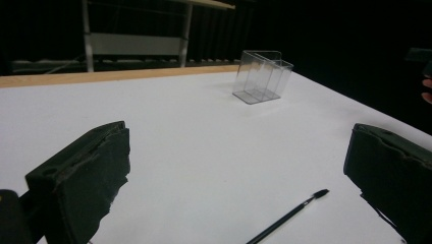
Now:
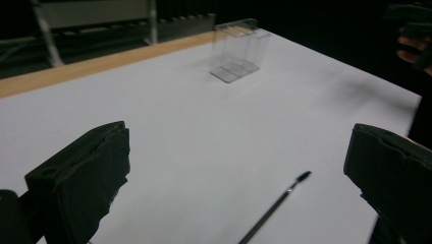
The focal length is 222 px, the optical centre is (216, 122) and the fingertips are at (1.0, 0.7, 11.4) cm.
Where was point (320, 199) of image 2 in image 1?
[337, 218]
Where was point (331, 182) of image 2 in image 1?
[350, 203]
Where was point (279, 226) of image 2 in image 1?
[292, 235]
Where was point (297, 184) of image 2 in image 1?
[313, 200]
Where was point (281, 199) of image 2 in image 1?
[296, 211]
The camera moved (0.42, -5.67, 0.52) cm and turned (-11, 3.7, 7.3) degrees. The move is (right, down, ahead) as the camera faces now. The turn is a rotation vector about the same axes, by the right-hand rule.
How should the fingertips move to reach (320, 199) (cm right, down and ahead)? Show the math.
Match in image 1: (337, 218)
Lens distortion: small
Without the rotation = (337, 218) rotated by (11, -3.7, -7.3) degrees = (321, 155)
Parallax in y = 155 − 199 = -44 px
Pixels from centre = 155 − 122 = 33 px
Depth = (focal length × move down − pixels from centre × move ahead) / parallax = (222 × (-5.67) − 33 × 0.52) / (-44) = (-1258.74 − 17.16) / (-44) = -1275.9 / (-44) = 29.0 cm
Right of the camera ≈ 13.8 cm
Down from the camera ≈ 10.3 cm
From the fingertips = (right, down, depth) − fingertips = (13.8, 10.3, 29.0) − (1.0, 0.7, 11.4) = (12.8, 9.6, 17.6) cm
If I closed now, would that point be between the fingertips? no
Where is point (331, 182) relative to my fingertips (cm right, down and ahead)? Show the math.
Match in image 1: (350, 203)
Lens distortion: small
Without the rotation = (350, 203) rotated by (11, -3.7, -7.3) degrees = (332, 140)
Parallax in y = 140 − 182 = -42 px
Pixels from centre = 140 − 122 = 18 px
Depth = (focal length × move down − pixels from centre × move ahead) / parallax = (222 × (-5.67) − 18 × 0.52) / (-42) = (-1258.74 − 9.36) / (-42) = -1268.1 / (-42) = 30.2 cm
Right of the camera ≈ 15.9 cm
Down from the camera ≈ 8.3 cm
From the fingertips = (right, down, depth) − fingertips = (15.9, 8.3, 30.2) − (1.0, 0.7, 11.4) = (14.9, 7.6, 18.8) cm
If I closed now, would that point be between the fingertips? no
